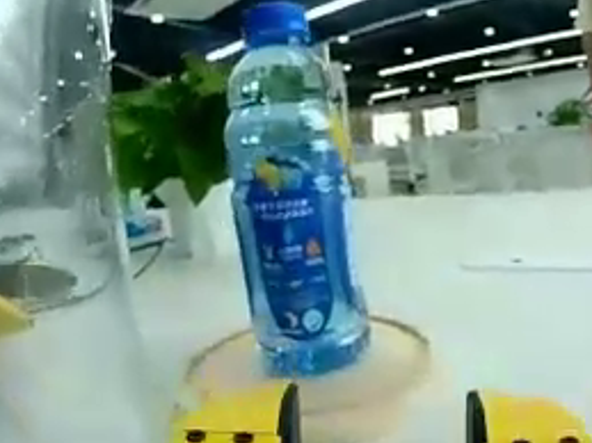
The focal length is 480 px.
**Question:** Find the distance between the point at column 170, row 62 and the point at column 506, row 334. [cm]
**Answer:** about 571.1 cm

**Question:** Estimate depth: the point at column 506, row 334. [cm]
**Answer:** about 30.6 cm

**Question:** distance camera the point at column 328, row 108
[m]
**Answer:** about 0.259 m

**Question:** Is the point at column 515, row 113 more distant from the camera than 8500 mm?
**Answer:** no

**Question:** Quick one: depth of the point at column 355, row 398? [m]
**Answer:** about 0.230 m

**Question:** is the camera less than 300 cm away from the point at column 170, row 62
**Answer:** no

